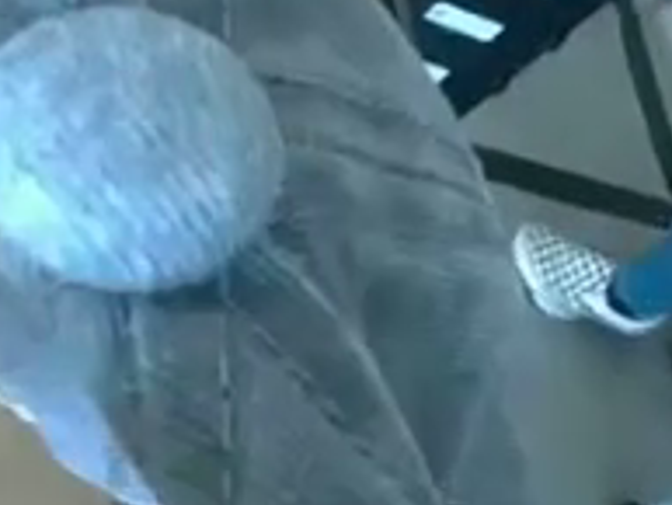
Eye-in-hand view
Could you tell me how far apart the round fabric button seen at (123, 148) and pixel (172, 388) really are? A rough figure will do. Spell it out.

eighteen millimetres

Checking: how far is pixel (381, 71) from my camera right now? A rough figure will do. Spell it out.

one hundred nineteen millimetres

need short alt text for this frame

Blurry close-up of a pale round object against creased grey fabric, with a checkered shoe on the floor at right.

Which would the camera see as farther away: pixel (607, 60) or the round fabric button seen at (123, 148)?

pixel (607, 60)

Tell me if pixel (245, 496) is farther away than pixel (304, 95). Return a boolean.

false

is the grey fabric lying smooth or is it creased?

It's creased, with several folds and lines running across it.

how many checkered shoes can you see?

Just one checkered shoe is visible.

